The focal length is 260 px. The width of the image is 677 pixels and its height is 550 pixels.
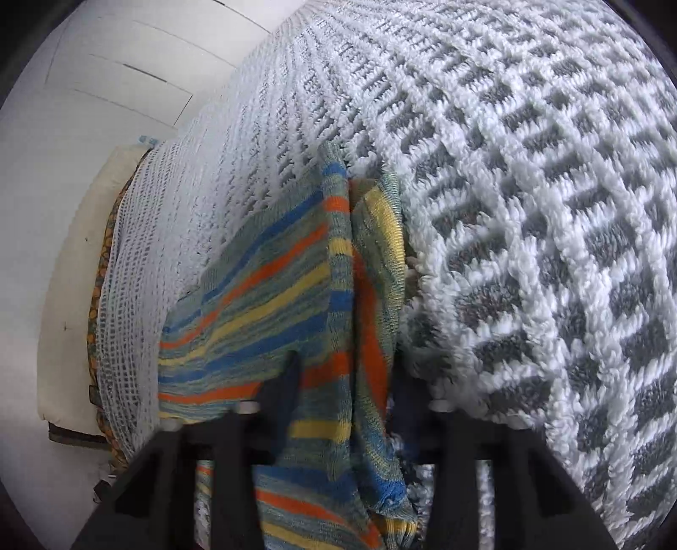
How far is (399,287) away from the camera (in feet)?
0.385

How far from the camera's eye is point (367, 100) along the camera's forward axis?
0.172 m

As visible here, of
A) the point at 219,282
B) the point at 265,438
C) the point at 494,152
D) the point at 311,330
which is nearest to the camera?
the point at 265,438

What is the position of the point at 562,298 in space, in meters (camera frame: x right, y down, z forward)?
(0.081, 0.003, 0.069)

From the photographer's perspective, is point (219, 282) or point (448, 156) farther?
point (219, 282)

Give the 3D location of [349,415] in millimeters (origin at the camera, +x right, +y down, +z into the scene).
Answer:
(4, 57, 110)

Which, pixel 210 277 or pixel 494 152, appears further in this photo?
pixel 210 277

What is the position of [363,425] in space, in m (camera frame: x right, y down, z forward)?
(0.011, 0.061, 0.105)

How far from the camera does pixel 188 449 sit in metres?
0.060

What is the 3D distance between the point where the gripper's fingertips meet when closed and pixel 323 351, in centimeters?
1.1

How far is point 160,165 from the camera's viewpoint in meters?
1.048

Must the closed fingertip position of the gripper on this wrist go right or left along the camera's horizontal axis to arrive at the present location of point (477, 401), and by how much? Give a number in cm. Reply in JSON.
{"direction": "right", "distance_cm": 5.2}

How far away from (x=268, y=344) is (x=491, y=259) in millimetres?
147

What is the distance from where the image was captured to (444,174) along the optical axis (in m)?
0.116

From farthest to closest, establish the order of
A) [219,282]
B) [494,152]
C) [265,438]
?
[219,282]
[494,152]
[265,438]

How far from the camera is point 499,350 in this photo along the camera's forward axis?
83mm

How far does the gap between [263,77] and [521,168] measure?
643 mm

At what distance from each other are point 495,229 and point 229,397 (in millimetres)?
223

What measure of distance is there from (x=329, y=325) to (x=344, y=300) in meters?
0.015

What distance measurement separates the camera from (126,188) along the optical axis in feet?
3.691

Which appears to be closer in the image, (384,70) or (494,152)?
(494,152)

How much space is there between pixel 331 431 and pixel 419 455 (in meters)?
0.058

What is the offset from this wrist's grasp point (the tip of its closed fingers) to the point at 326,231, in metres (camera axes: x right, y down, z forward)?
(-0.009, -0.072, 0.025)

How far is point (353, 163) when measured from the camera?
165 millimetres

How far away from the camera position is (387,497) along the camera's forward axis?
0.088 meters

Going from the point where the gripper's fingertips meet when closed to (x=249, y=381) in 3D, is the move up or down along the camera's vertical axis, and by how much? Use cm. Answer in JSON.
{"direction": "down", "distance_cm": 3.2}

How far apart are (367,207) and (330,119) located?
0.426 ft
